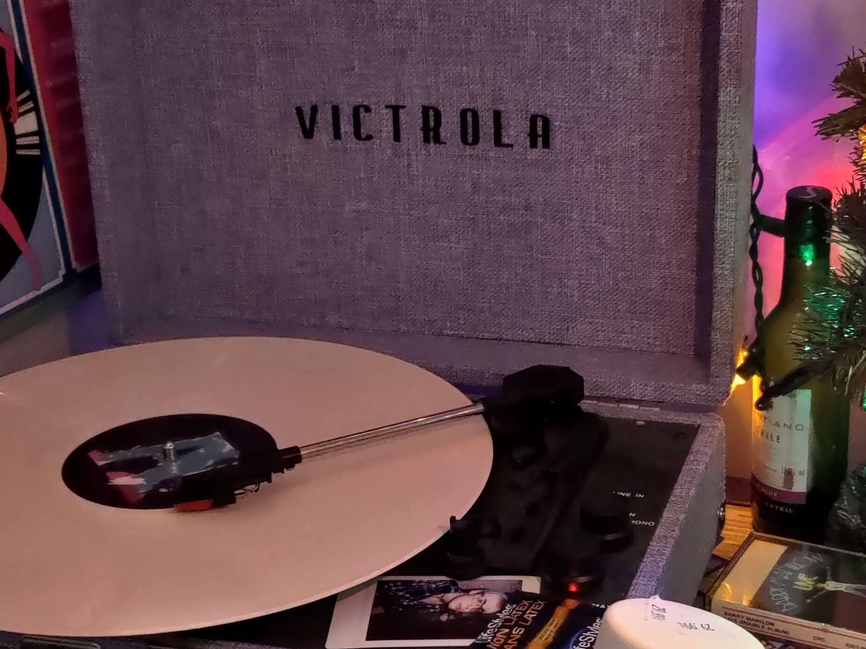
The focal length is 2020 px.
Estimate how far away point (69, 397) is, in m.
0.95
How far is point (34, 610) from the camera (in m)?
0.78
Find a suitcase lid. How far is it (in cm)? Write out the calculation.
Pixel: (427, 108)
Edges: (77, 50), (744, 160)
Apparent span = √((744 - 77)² + (160 - 50)²) = 676 px
True span ≈ 33.6 cm
Distance = focal length · true span / apparent span = 2020 · 33.6 / 676 = 100.4 cm
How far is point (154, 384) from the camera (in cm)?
96.3
